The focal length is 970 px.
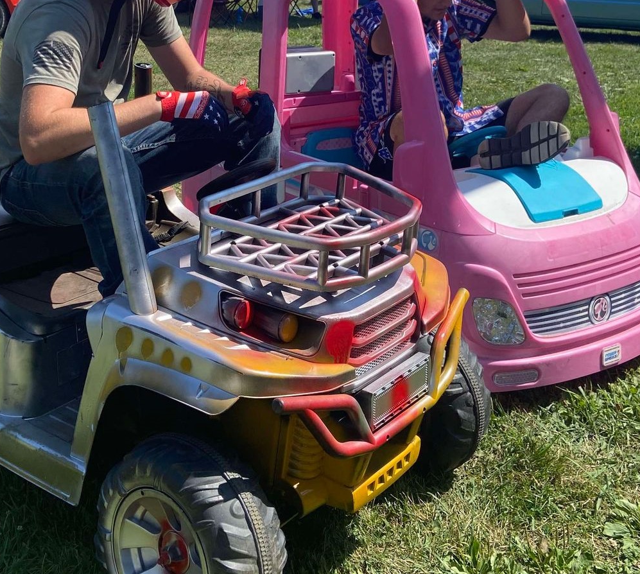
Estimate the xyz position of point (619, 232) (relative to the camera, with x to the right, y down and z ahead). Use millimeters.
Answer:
(1183, -219, 3889)

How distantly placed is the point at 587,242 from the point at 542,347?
45cm

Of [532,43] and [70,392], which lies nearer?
[70,392]

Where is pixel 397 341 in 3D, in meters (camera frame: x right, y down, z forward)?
(0.21, 0.14, 2.62)

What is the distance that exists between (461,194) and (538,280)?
0.45 meters

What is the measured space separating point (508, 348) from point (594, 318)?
42cm

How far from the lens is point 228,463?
2471 mm

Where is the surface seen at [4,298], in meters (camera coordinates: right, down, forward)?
(-1.02, 0.04, 3.06)

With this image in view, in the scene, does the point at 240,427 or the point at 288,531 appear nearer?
the point at 240,427

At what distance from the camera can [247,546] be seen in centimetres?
236

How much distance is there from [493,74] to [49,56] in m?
8.02

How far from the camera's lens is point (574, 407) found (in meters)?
3.88

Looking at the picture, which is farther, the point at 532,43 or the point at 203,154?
the point at 532,43

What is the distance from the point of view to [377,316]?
254 cm

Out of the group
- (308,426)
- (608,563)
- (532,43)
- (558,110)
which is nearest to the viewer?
(308,426)

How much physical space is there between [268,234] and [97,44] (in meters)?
1.00

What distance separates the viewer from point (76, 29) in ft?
8.82

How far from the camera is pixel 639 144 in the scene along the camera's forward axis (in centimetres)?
733

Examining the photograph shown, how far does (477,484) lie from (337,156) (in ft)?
6.21

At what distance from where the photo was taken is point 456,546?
3.09 metres

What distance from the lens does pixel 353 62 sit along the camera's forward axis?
4968 mm

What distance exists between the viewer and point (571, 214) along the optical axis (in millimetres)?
3902

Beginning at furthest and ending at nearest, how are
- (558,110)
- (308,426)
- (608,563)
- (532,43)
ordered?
(532,43) > (558,110) > (608,563) > (308,426)
